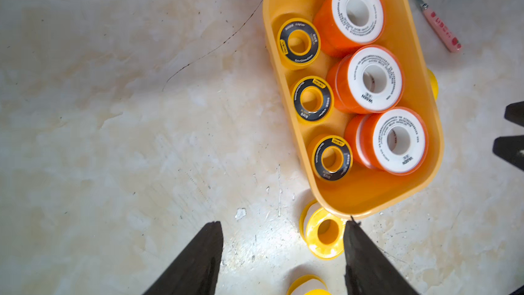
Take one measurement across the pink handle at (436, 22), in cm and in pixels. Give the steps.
True span ~ 7.7 cm
Edge pixels: (425, 7), (458, 51)
Apparent span = sqrt((458 - 425)**2 + (51 - 7)**2) = 55 px
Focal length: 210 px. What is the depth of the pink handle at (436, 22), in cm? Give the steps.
Distance from the camera = focal length * true span / apparent span = 210 * 7.7 / 55 = 29.4 cm
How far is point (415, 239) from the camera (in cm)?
28.8
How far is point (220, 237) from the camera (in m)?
0.097
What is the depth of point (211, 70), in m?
0.236
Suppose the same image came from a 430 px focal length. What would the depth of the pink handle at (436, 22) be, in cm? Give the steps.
Distance from the camera = focal length * true span / apparent span = 430 * 7.7 / 55 = 60.2 cm
